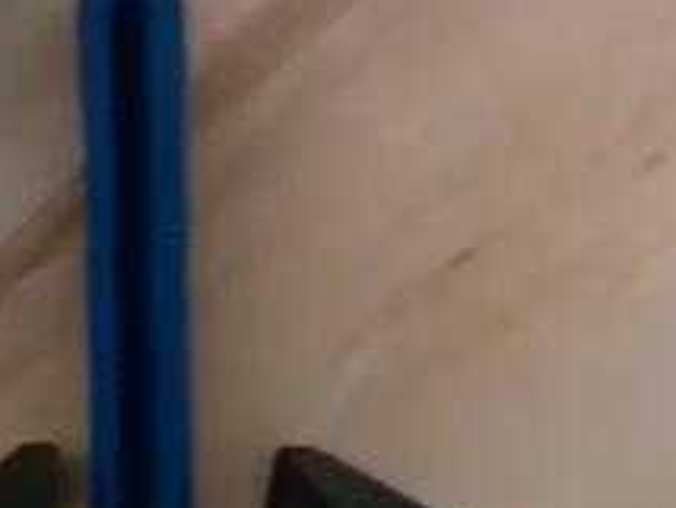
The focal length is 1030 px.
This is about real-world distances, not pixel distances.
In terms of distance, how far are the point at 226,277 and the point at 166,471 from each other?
2.0 cm

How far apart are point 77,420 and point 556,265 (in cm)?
4.9

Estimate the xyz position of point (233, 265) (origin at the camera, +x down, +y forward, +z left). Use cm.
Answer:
(0.1, 10.1, 1.0)

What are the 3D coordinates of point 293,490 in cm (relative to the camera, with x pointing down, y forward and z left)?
(2.2, 9.8, 0.4)

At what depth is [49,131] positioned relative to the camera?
0.09 metres

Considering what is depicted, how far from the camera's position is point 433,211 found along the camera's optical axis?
104 millimetres

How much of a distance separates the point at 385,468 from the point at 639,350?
0.089 feet

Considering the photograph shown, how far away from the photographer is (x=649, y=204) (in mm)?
108

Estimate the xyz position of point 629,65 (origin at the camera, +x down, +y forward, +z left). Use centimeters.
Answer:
(-1.7, 10.6, -2.6)

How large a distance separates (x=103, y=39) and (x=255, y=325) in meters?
0.03

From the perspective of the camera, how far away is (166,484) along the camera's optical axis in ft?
0.31

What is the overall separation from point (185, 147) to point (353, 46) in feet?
0.06

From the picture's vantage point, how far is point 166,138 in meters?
0.09

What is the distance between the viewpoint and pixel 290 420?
0.10 metres

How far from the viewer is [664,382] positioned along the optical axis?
0.11 metres

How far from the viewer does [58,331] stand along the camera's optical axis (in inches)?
3.72

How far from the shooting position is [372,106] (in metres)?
0.10
